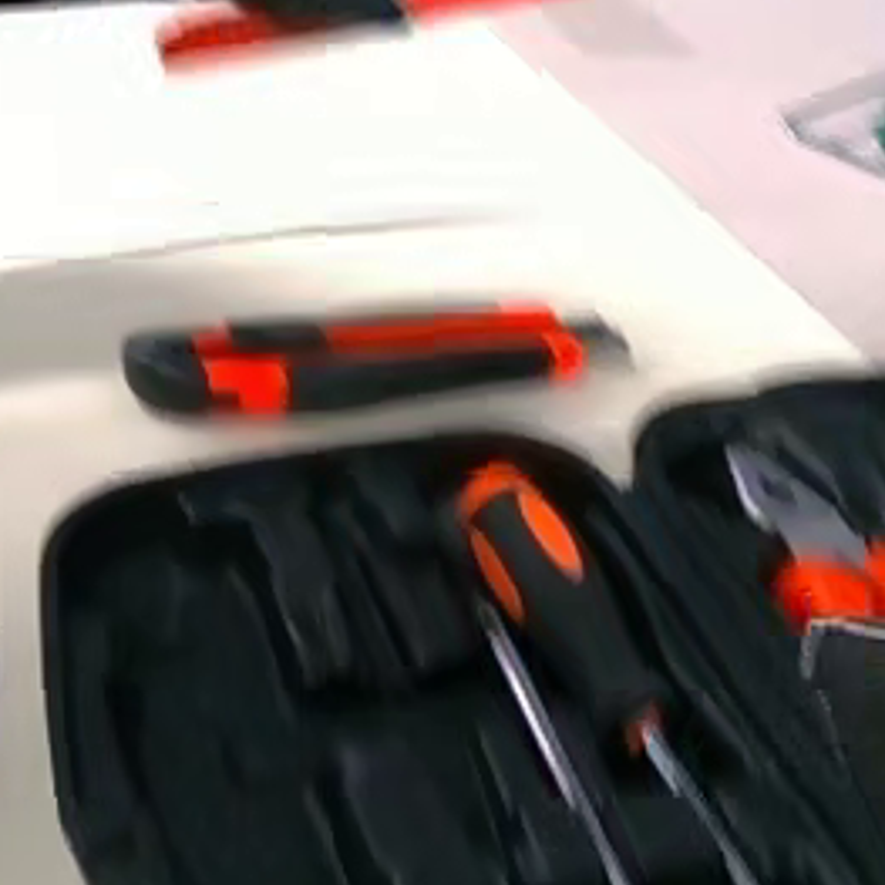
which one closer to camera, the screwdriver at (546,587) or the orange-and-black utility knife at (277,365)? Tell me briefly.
The screwdriver, it seems.
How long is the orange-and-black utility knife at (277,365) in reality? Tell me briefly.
0.157 metres end to end.
